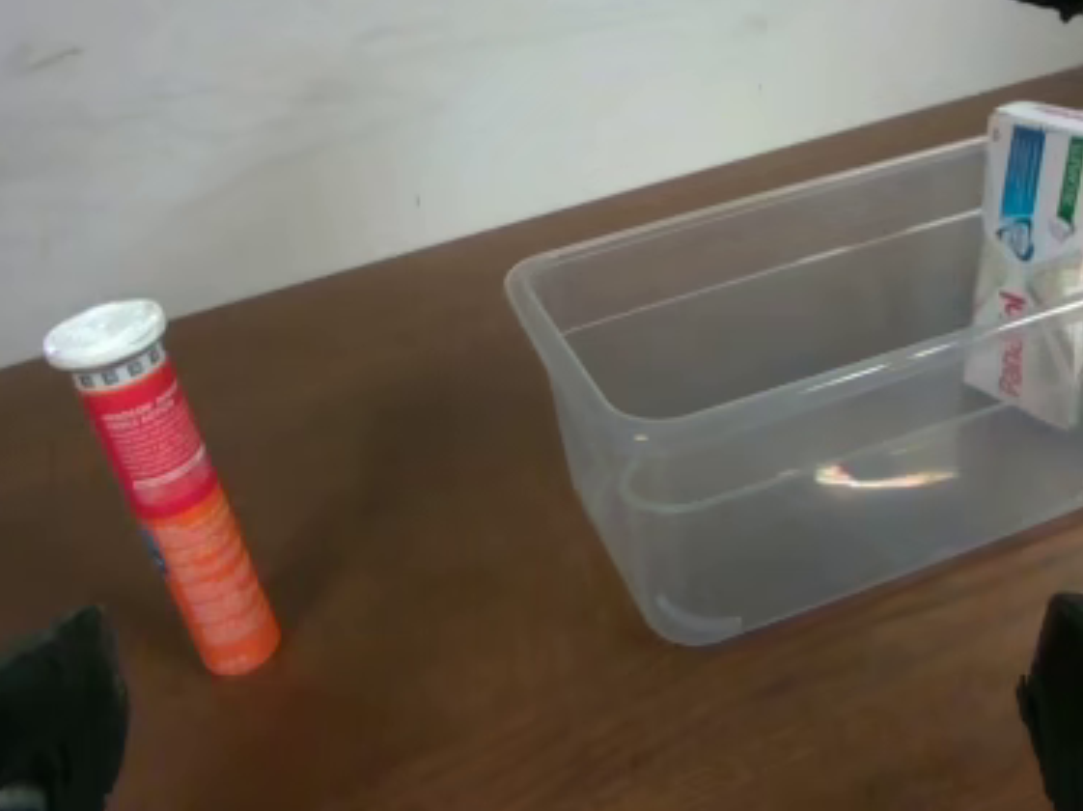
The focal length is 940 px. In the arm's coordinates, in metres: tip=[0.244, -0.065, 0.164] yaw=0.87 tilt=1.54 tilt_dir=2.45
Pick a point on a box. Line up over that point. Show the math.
Box: at (1067, 154)
Spot straight below the gripper: below the image
Error right in the image ≈ 0.167 m
Error up in the image ≈ 0.257 m
Image right, in the arm's axes = (cos(yaw), sin(yaw)) = (cos(0.87), sin(0.87)) = (0.645, 0.764)
Image up, in the arm's axes = (-sin(yaw), cos(yaw)) = (-0.764, 0.645)
Move = error right × image right + error up × image up = 0.167 × (0.645, 0.764) + 0.257 × (-0.764, 0.645) = (-0.089, 0.293) m
Target = tip + move = (0.244, -0.065) + (-0.089, 0.293) = (0.155, 0.228) m
Length of the move = √((-0.089)² + 0.293²) = 0.306 m
Lined up already (within 0.02 m)? 0.306 ≥ 0.02, so no
